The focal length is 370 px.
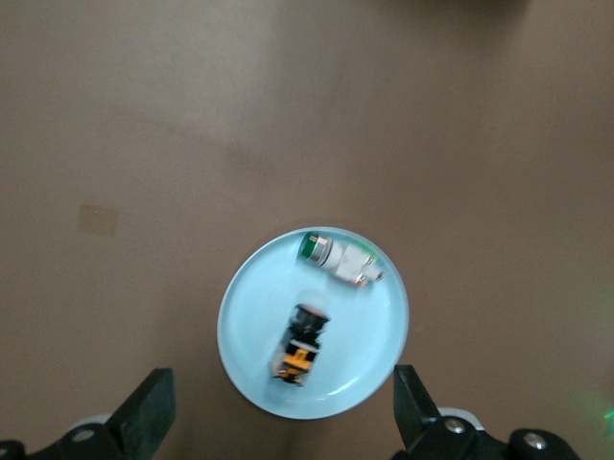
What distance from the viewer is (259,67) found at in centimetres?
33.9

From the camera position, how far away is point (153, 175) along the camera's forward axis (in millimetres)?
323

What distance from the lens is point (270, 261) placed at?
0.350 meters

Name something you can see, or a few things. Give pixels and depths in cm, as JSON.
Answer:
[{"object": "light blue plate", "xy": [245, 287], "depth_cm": 34.6}, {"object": "orange switch", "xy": [302, 346], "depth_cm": 33.2}, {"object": "white-and-green component", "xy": [338, 259], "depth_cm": 33.7}]

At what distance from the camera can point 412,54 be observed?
1.231 feet

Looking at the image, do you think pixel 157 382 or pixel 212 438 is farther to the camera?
pixel 212 438

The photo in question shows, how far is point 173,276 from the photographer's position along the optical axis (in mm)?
333

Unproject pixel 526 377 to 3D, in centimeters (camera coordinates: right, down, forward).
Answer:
(25.6, 17.0, 43.6)

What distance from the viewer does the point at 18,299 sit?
303mm

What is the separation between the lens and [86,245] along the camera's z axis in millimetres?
314

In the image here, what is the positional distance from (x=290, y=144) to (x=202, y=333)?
7.68 inches

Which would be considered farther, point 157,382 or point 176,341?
point 176,341

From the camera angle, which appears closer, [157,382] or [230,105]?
[157,382]

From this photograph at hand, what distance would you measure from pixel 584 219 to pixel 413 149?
0.243 meters

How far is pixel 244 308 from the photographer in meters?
0.348

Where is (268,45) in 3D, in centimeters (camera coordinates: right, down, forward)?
(-3.9, -17.4, 34.0)

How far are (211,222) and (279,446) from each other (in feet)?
0.761

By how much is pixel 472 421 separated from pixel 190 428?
30.8 cm
